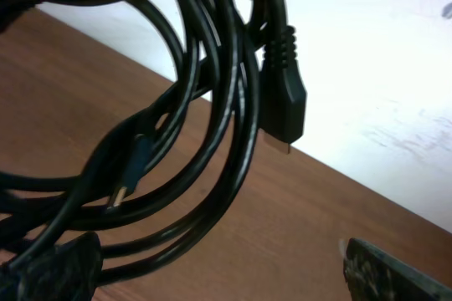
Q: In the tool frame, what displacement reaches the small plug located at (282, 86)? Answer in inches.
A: right: 0.8 inches, then up: 2.1 inches, then forward: 0.8 inches
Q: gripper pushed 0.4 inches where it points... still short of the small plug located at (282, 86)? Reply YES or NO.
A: YES
